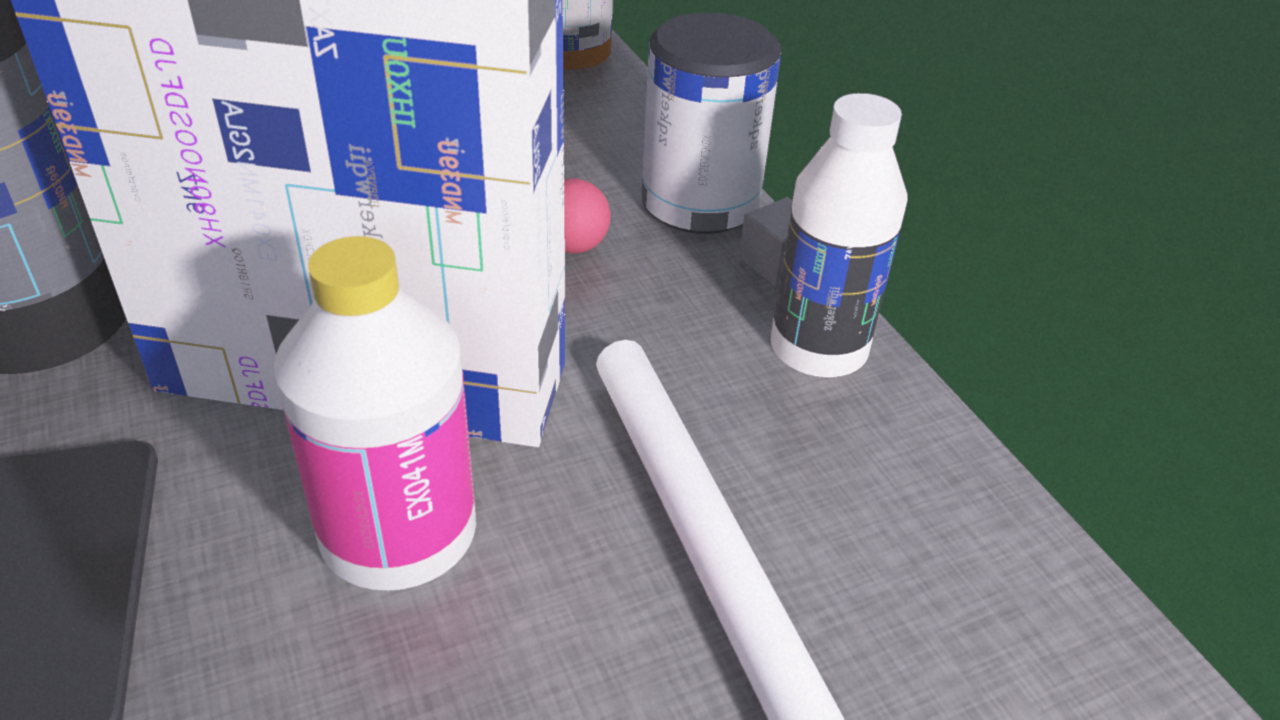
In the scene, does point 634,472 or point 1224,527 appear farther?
point 1224,527

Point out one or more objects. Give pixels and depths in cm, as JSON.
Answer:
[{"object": "ball", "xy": [584, 216], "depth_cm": 59.8}, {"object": "bottle", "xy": [841, 241], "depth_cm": 50.0}]

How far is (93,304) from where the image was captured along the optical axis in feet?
1.765

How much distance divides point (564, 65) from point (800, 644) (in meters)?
0.517

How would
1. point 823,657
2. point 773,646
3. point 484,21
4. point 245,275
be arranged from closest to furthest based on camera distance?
point 484,21, point 773,646, point 823,657, point 245,275

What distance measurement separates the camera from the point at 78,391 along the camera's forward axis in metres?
0.526

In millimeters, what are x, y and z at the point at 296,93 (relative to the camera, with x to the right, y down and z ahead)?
(-129, -100, 401)

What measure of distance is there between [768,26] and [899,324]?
4.321 feet

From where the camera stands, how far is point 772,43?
59.5 cm

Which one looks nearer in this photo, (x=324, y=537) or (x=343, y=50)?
(x=343, y=50)

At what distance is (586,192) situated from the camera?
601 millimetres

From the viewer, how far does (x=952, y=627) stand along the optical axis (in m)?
0.445

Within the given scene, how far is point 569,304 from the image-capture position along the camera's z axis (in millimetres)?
592

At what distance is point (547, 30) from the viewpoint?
1.325 feet

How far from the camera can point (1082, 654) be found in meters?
0.438

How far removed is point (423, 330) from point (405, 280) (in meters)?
0.068

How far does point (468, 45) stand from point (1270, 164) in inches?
108.54

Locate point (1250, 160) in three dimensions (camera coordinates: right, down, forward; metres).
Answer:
(1.489, -0.486, 2.608)
